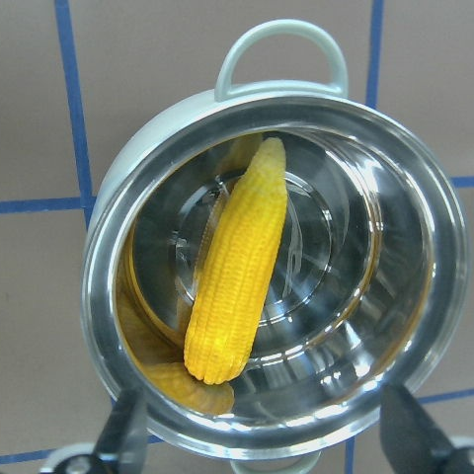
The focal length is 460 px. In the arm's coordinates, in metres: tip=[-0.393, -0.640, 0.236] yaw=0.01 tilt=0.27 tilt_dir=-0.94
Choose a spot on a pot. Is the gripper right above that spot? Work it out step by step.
Pot: pixel (361, 313)
Where the gripper would land: (201, 236)
Gap right in the picture ≈ 0.115 m
Gap up in the picture ≈ -0.056 m
Picture right, in the arm's axes = (cos(yaw), sin(yaw)) = (cos(0.01), sin(0.01)) = (1.000, 0.010)
Picture up, in the arm's axes = (-sin(yaw), cos(yaw)) = (-0.010, 1.000)
Move = gap right · picture right + gap up · picture up = 0.115 · (1.000, 0.010) + (-0.056) · (-0.010, 1.000) = (0.116, -0.055) m
New position = tip + move = (-0.393, -0.640) + (0.116, -0.055) = (-0.277, -0.695) m
Distance to move = √(0.116² + (-0.055)²) = 0.128 m
Lined up (within 0.02 m)? 0.128 ≥ 0.02, so no
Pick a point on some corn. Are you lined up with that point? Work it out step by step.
Corn: pixel (234, 280)
Where the gripper would land: (201, 236)
Gap right in the picture ≈ 0.017 m
Gap up in the picture ≈ -0.017 m
Picture right, in the arm's axes = (cos(yaw), sin(yaw)) = (cos(0.01), sin(0.01)) = (1.000, 0.010)
Picture up, in the arm's axes = (-sin(yaw), cos(yaw)) = (-0.010, 1.000)
Move = gap right · picture right + gap up · picture up = 0.017 · (1.000, 0.010) + (-0.017) · (-0.010, 1.000) = (0.017, -0.017) m
New position = tip + move = (-0.393, -0.640) + (0.017, -0.017) = (-0.376, -0.657) m
Distance to move = √(0.017² + (-0.017)²) = 0.024 m
Lined up (within 0.02 m)? 0.024 ≥ 0.02, so no
